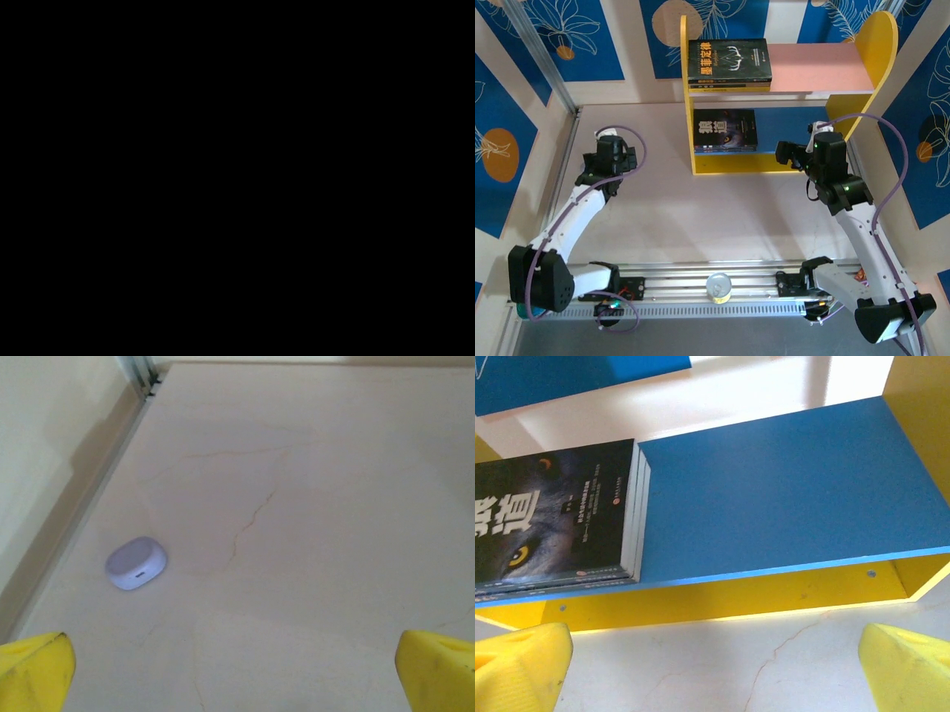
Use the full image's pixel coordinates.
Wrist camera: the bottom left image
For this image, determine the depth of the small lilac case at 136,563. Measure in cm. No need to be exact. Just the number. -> 31
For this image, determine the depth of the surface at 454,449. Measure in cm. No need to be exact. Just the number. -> 34
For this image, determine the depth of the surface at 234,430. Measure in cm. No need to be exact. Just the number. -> 41
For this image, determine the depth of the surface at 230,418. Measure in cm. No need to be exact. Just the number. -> 42
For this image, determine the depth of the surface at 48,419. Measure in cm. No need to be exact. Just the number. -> 38
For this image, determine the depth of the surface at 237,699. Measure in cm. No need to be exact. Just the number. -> 26
